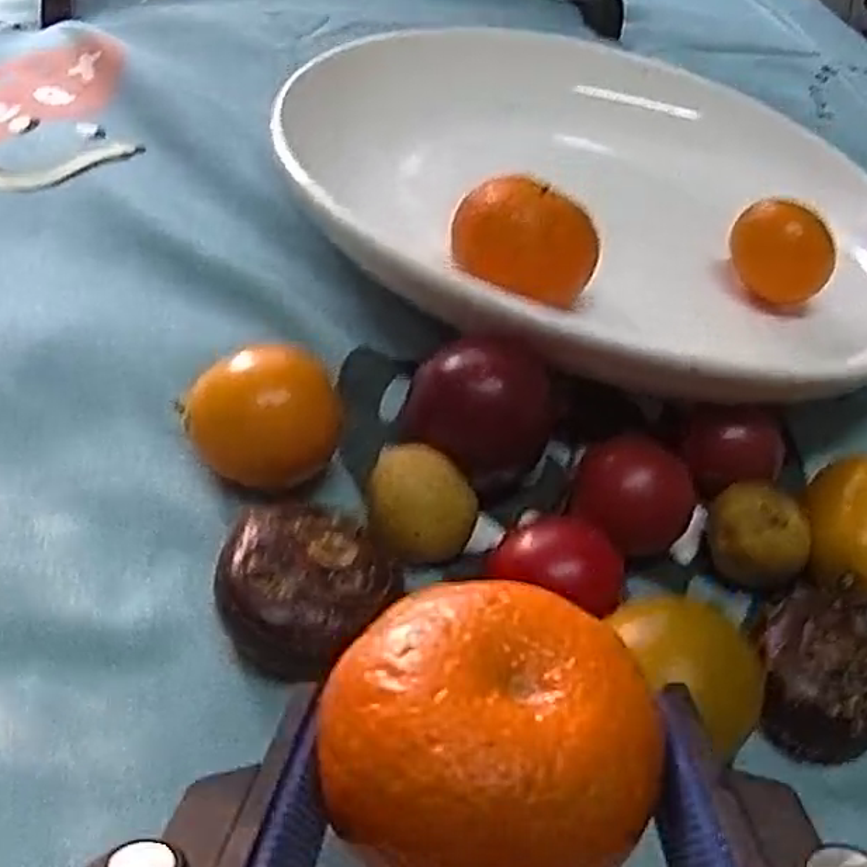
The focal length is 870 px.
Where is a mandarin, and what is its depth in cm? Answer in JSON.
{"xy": [491, 748], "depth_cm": 9.4}
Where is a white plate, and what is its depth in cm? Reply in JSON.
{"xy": [389, 127], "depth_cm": 32.8}
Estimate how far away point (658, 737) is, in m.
0.11
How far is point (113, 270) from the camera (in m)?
0.25
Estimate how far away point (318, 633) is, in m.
0.17
